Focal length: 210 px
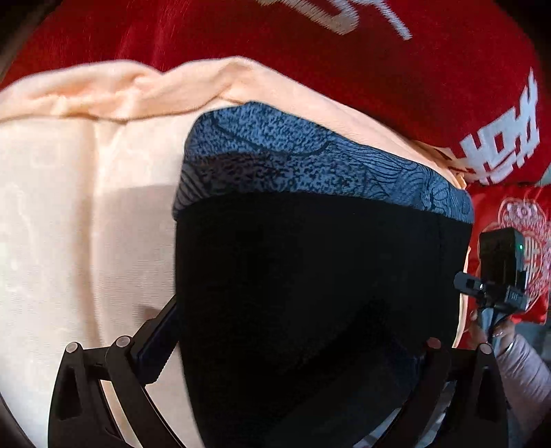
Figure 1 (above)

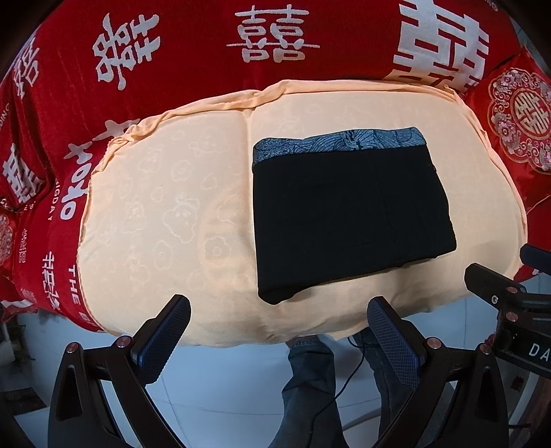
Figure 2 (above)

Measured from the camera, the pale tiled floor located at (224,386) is thirty inches away.
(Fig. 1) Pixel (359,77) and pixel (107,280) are ten inches apart.
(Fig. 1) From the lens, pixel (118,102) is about four inches away.
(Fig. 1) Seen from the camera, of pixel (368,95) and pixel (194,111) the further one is pixel (368,95).
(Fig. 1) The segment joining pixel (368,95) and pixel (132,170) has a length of nine inches.
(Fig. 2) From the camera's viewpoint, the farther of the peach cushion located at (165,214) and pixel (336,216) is the peach cushion located at (165,214).
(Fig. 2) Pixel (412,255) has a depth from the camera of nine inches.
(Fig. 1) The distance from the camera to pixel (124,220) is four inches.
